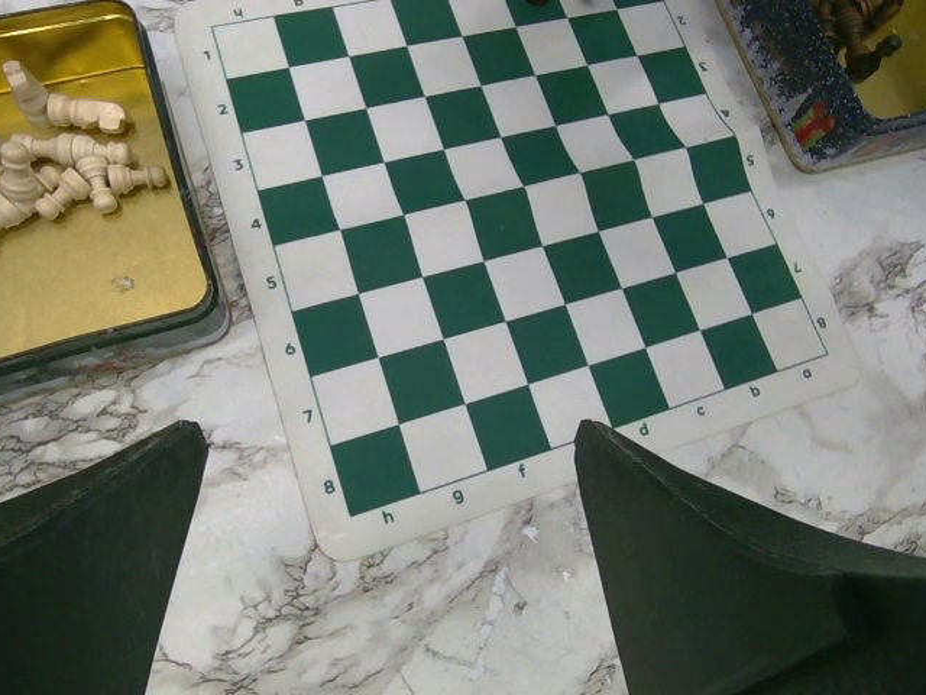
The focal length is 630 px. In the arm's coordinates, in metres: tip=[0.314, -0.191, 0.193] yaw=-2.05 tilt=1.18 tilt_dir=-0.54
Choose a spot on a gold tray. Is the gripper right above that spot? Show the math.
Gold tray: pixel (74, 298)
Spot straight below the gripper: (355, 496)
Offset right in the image ≈ -0.146 m
Offset up in the image ≈ 0.097 m
Image right, in the arm's axes = (cos(yaw), sin(yaw)) = (cos(-2.05), sin(-2.05)) = (-0.461, -0.887)
Image up, in the arm's axes = (-sin(yaw), cos(yaw)) = (0.887, -0.461)
Move = offset right × image right + offset up × image up = -0.146 × (-0.461, -0.887) + 0.097 × (0.887, -0.461) = (0.153, 0.085) m
Goal = tip + move = (0.314, -0.191) + (0.153, 0.085) = (0.467, -0.106) m
Distance to move = √(0.153² + 0.085²) = 0.175 m
Lined up (within 0.02 m)? 0.175 ≥ 0.02, so no
